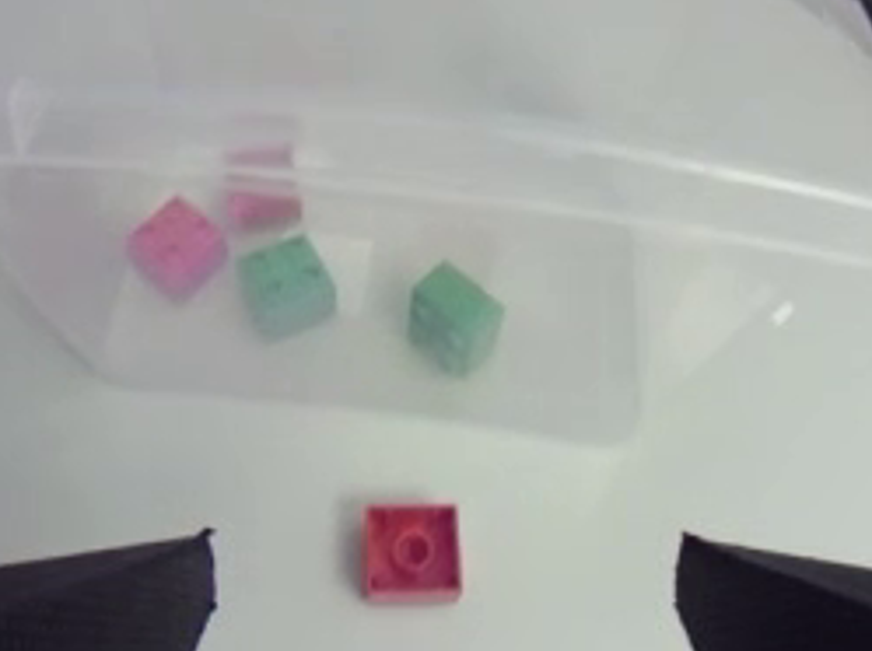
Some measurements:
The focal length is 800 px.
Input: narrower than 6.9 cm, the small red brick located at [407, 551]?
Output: yes
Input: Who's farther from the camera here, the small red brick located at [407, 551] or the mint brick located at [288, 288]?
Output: the small red brick
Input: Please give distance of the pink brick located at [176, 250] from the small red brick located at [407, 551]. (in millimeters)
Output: about 128 mm
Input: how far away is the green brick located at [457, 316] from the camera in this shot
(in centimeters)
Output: about 23 cm
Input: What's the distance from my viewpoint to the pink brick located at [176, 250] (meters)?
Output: about 0.21 m
